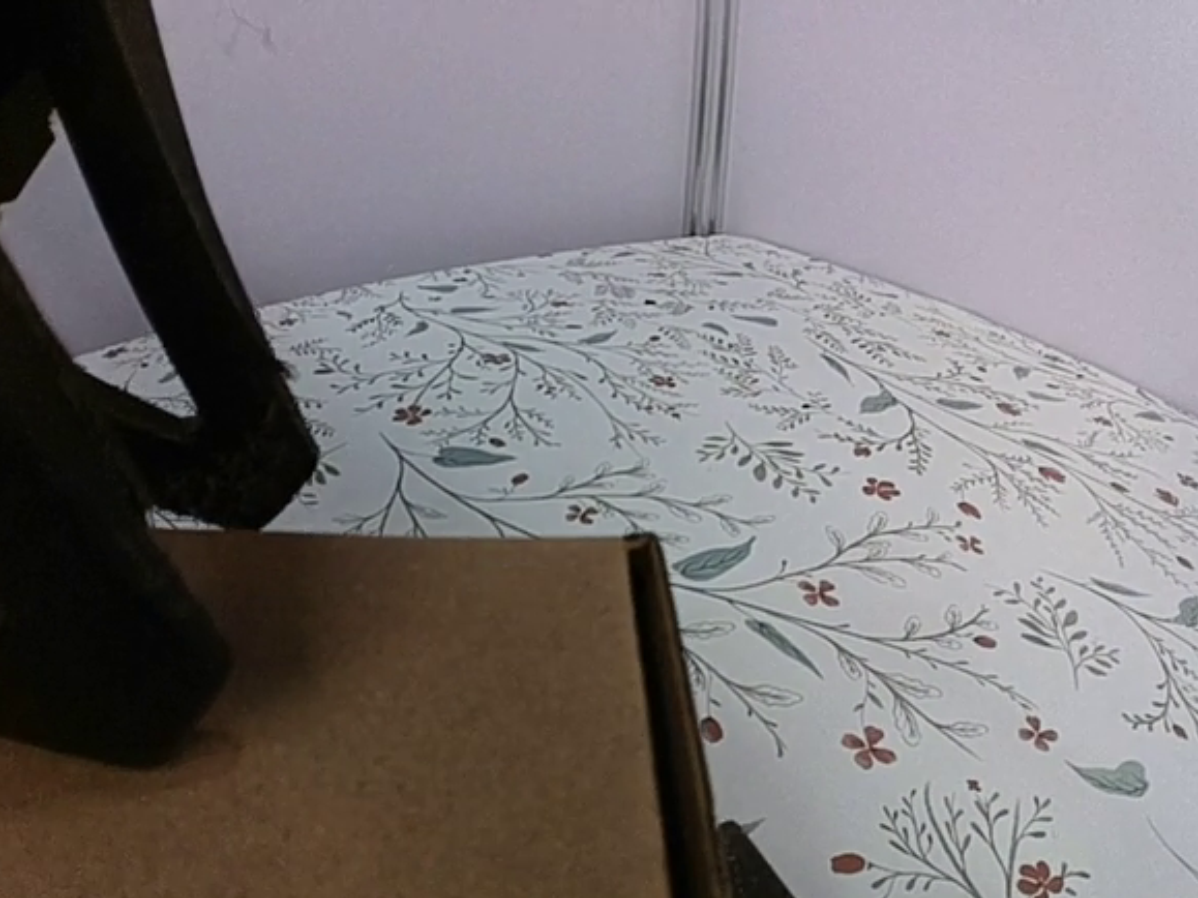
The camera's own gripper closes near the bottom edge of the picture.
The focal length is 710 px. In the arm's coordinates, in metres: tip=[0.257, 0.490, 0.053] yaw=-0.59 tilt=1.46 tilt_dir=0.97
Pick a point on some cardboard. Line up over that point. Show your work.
Cardboard: at (437, 787)
Where the gripper would land: (588, 856)
Error right in the image: about -0.011 m
Error up in the image: about -0.024 m (as if seen from straight overhead; perspective puts the point's pixel above the landing spot)
Image right, in the arm's axes = (cos(yaw), sin(yaw)) = (cos(-0.59), sin(-0.59)) = (0.831, -0.556)
Image up, in the arm's axes = (-sin(yaw), cos(yaw)) = (0.556, 0.831)
Move = error right * image right + error up * image up = -0.011 * (0.831, -0.556) + (-0.024) * (0.556, 0.831) = (-0.022, -0.014) m
New position = tip + move = (0.257, 0.490) + (-0.022, -0.014) = (0.235, 0.476) m
Length of the move = sqrt((-0.022)^2 + (-0.014)^2) = 0.026 m
Lined up before moving (within 0.02 m)? 0.026 >= 0.02, so no
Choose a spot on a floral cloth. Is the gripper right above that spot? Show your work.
Floral cloth: at (956, 547)
Where the gripper would land: (588, 856)
Error right in the image: about 0.143 m
Error up in the image: about 0.139 m
Image right, in the arm's axes = (cos(yaw), sin(yaw)) = (cos(-0.59), sin(-0.59)) = (0.831, -0.556)
Image up, in the arm's axes = (-sin(yaw), cos(yaw)) = (0.556, 0.831)
Move = error right * image right + error up * image up = 0.143 * (0.831, -0.556) + 0.139 * (0.556, 0.831) = (0.196, 0.036) m
New position = tip + move = (0.257, 0.490) + (0.196, 0.036) = (0.453, 0.526) m
Length of the move = sqrt(0.196^2 + 0.036^2) = 0.199 m
Lined up (within 0.02 m)? 0.199 >= 0.02, so no
